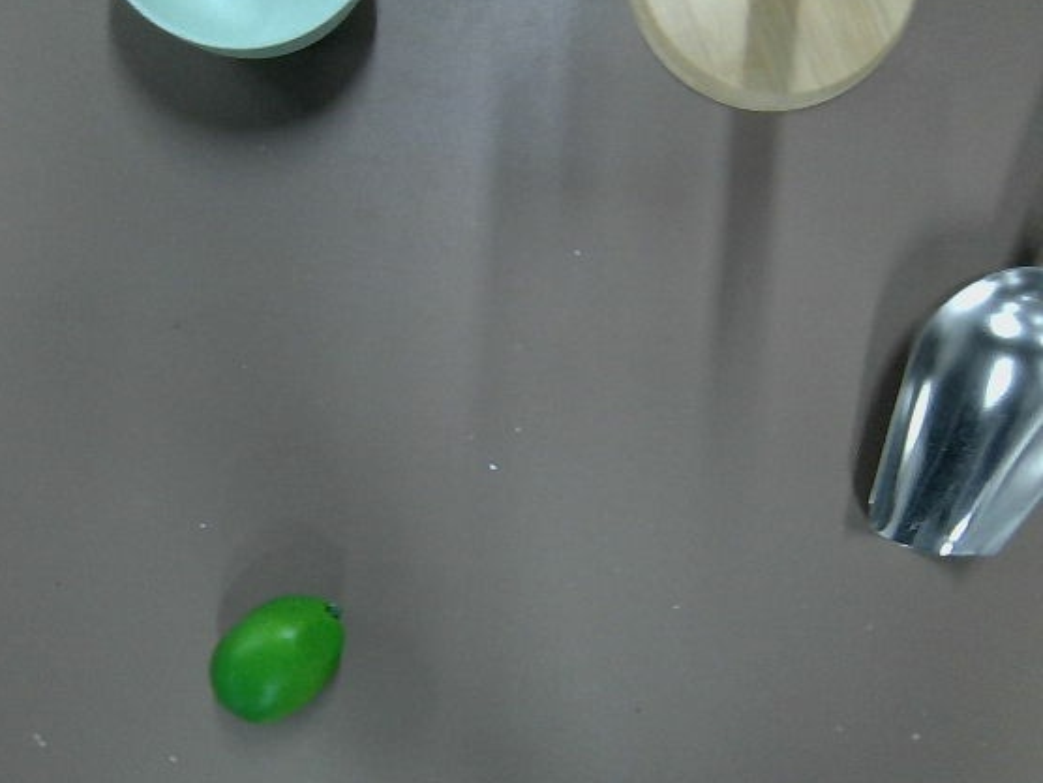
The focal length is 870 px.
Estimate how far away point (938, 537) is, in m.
0.440
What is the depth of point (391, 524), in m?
0.452
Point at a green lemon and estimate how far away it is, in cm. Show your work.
Location: (274, 661)
Edge pixels: (228, 708), (331, 604)
Size in pixels = √((331 − 228)² + (708 − 604)²) = 146 px
Real size ≈ 6.8 cm
Depth = focal length × real size ÷ size in pixels = 870 × 6.8 ÷ 146 = 40.5 cm
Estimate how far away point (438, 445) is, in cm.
45.1
